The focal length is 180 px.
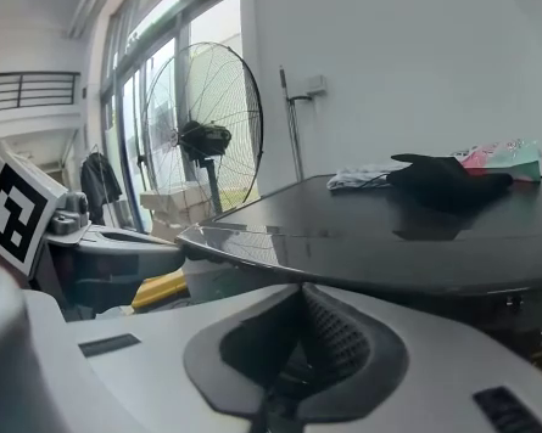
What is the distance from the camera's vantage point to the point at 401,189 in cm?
21.3

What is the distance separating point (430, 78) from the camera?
46.4cm

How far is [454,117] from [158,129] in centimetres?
255.0

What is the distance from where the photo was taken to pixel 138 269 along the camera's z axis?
146mm

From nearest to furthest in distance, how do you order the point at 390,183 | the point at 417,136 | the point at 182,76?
the point at 390,183, the point at 417,136, the point at 182,76

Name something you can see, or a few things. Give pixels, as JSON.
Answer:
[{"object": "lid", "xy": [457, 234]}]

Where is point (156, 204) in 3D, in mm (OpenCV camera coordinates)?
(-827, -65, 1248)

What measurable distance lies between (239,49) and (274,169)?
112.7cm

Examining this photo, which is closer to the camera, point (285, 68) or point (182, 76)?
point (285, 68)

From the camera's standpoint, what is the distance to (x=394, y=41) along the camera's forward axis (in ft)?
1.55

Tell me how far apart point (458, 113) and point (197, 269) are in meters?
1.02

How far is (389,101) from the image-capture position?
0.59 metres

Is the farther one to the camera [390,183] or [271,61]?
[271,61]

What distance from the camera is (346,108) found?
687 millimetres

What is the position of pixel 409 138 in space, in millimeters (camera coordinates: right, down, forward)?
(591, -328, 603)

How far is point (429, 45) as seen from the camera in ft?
1.32

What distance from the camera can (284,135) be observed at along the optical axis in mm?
864

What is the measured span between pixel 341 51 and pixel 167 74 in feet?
6.33
